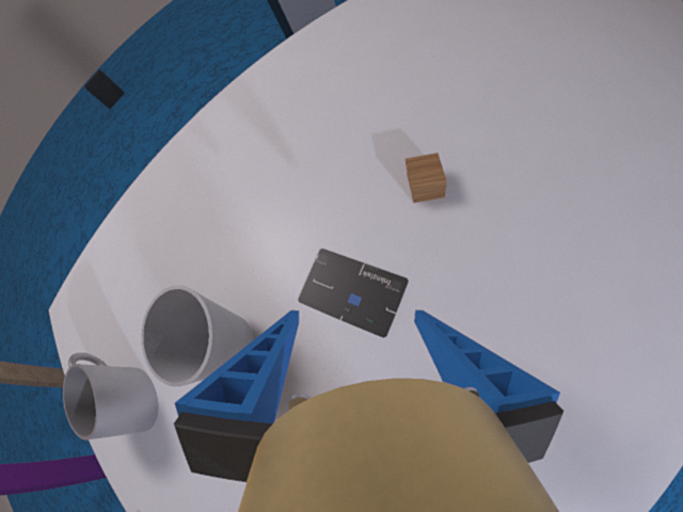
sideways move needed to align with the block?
0.064 metres to the right, approximately.

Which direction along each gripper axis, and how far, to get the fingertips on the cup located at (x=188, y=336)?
I'd say 0.150 metres to the left, 0.063 metres down and 0.098 metres forward.

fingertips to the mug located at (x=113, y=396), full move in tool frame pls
The mug located at (x=113, y=396) is 0.230 metres to the left, 0.119 metres down and 0.054 metres forward.

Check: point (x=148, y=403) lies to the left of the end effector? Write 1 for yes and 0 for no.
1

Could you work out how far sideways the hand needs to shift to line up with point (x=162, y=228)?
I'd say 0.232 metres to the left.

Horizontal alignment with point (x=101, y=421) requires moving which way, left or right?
I'd say left.

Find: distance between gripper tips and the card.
I'd put it at 0.111 metres.

